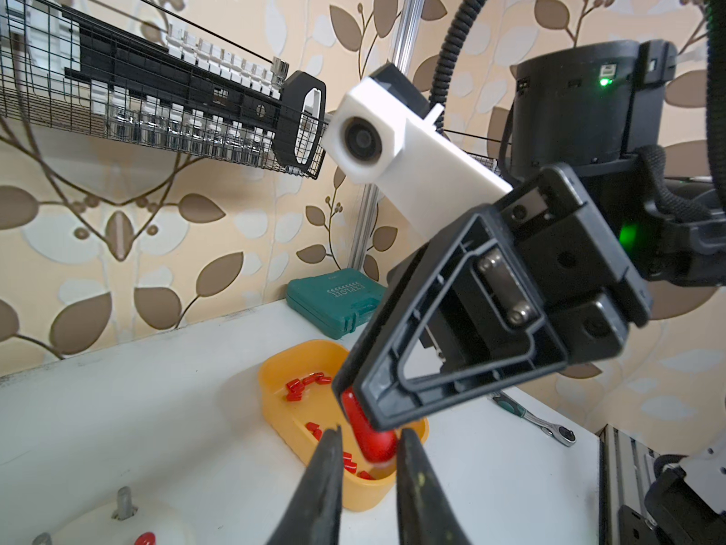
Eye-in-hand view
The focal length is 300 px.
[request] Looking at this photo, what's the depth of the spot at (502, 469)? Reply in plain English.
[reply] From the viewpoint of this photo, the spot at (502, 469) is 46.6 cm away.
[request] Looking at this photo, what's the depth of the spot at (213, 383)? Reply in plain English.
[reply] From the viewpoint of this photo, the spot at (213, 383) is 48.9 cm away.
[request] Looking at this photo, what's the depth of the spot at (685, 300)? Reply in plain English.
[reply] From the viewpoint of this photo, the spot at (685, 300) is 53.7 cm away.
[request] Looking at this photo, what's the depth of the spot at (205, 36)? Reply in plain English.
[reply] From the viewpoint of this photo, the spot at (205, 36) is 46.5 cm away.
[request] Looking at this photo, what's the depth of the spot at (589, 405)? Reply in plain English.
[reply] From the viewpoint of this photo, the spot at (589, 405) is 64.7 cm away.
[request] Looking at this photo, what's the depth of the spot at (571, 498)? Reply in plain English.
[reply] From the viewpoint of this photo, the spot at (571, 498) is 44.9 cm away.
